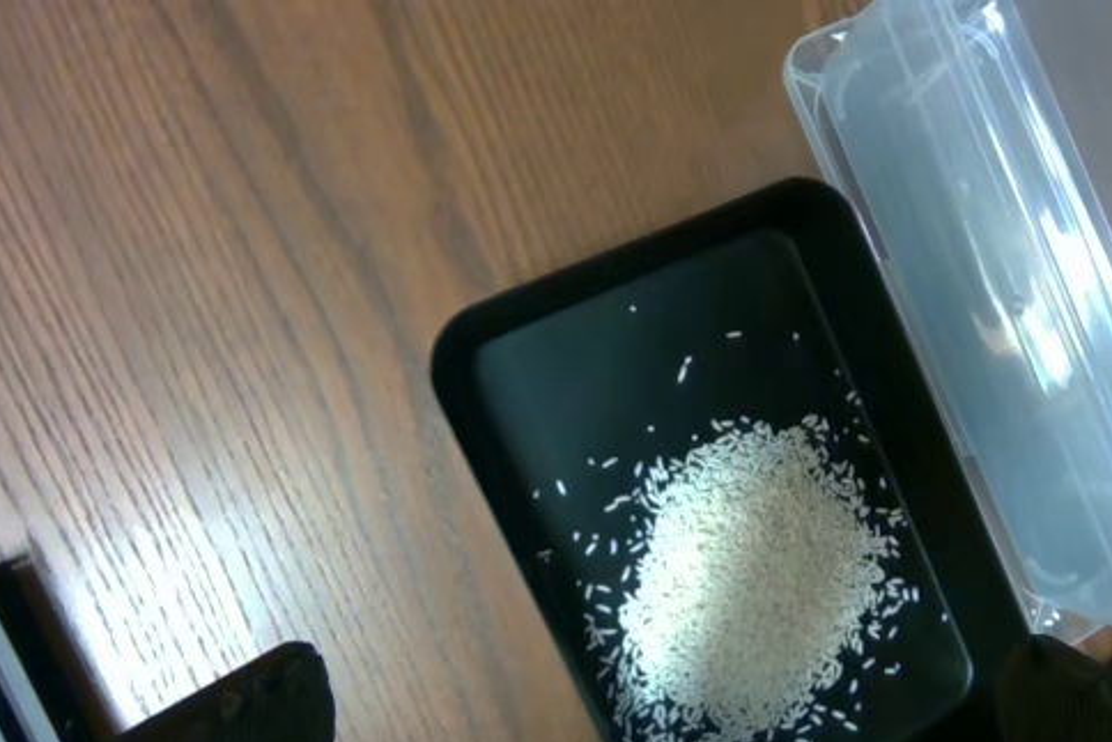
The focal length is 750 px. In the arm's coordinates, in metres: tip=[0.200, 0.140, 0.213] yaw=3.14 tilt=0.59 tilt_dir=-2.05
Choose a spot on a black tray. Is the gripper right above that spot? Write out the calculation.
Black tray: pixel (559, 357)
Going straight down, the gripper lands at: (502, 528)
Error right in the image ≈ 0.022 m
Error up in the image ≈ 0.070 m
Image right, in the arm's axes = (cos(yaw), sin(yaw)) = (cos(3.14), sin(3.14)) = (-1.000, 0.002)
Image up, in the arm's axes = (-sin(yaw), cos(yaw)) = (-0.002, -1.000)
Move = error right · image right + error up · image up = 0.022 · (-1.000, 0.002) + 0.070 · (-0.002, -1.000) = (-0.022, -0.070) m
Goal = tip + move = (0.200, 0.140) + (-0.022, -0.070) = (0.178, 0.070) m
Length of the move = √((-0.022)² + (-0.070)²) = 0.073 m
Lined up (within 0.02 m)? 0.073 ≥ 0.02, so no
